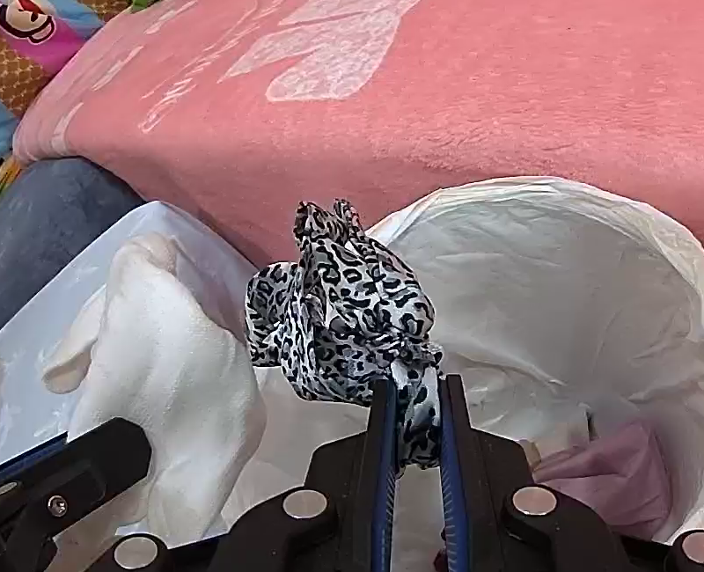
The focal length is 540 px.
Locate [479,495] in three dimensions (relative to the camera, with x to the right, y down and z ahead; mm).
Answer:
(20, 34, 81)

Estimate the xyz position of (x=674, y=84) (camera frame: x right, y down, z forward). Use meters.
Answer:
(0.165, -0.105, 0.233)

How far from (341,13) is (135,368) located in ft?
1.471

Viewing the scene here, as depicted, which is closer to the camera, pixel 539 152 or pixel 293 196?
pixel 539 152

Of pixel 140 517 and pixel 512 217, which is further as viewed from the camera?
pixel 512 217

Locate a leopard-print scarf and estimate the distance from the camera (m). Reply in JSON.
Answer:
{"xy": [339, 304], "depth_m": 0.129}

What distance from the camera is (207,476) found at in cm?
14.8

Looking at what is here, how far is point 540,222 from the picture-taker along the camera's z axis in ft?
0.916

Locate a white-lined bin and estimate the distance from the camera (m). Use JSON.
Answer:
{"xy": [703, 308], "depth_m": 0.184}

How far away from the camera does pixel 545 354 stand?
0.373 metres

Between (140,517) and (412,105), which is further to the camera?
(412,105)

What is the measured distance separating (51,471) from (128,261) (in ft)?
0.203

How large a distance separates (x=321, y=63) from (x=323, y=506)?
15.77 inches

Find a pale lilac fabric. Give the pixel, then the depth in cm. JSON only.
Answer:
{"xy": [619, 470], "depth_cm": 28.2}

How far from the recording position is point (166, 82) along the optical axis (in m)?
0.604

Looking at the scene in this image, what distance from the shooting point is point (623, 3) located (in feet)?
0.966

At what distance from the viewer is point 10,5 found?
88.0 centimetres

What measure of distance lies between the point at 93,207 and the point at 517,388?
70.7cm

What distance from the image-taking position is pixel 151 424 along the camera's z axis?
0.470 feet

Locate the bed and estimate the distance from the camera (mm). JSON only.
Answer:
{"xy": [679, 73], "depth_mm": 235}

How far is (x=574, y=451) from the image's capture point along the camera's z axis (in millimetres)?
328
